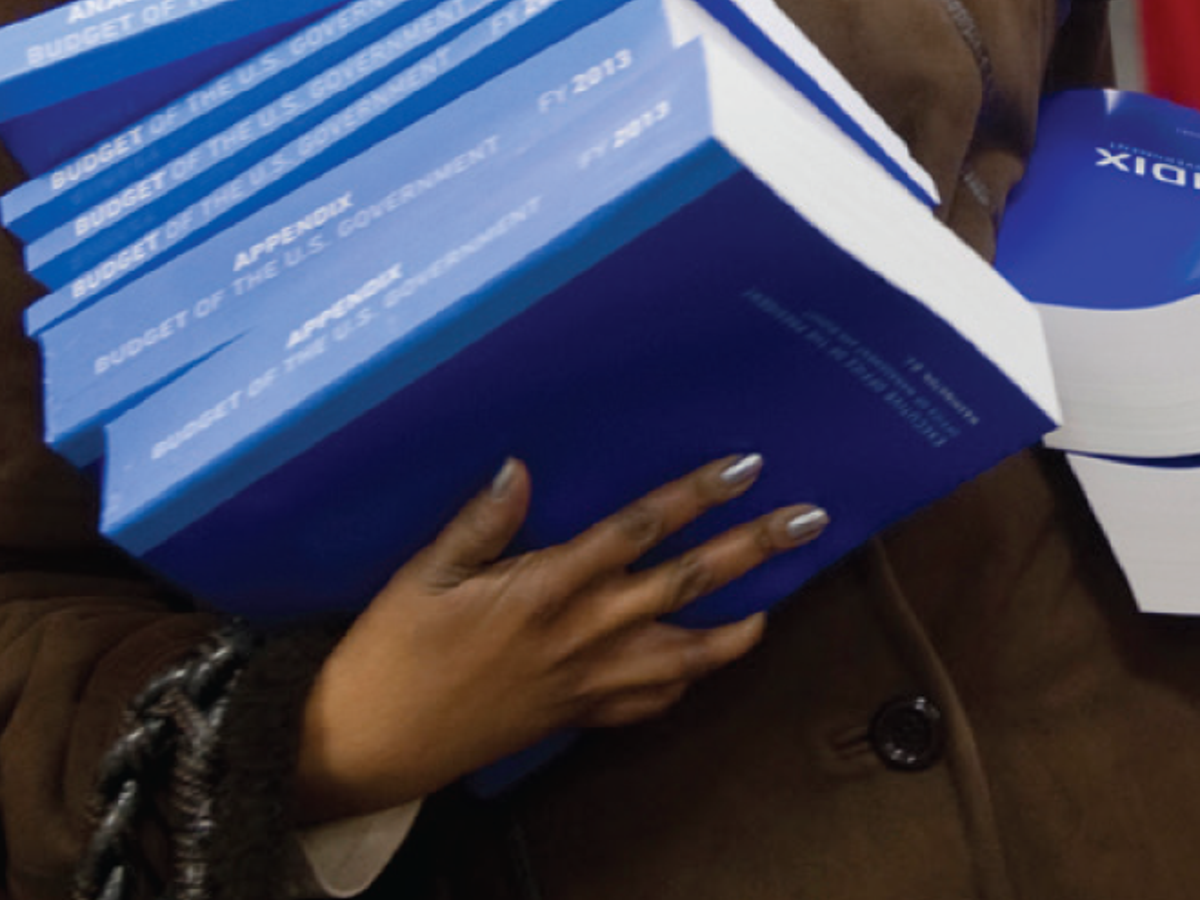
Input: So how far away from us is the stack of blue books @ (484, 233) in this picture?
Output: 1099 mm
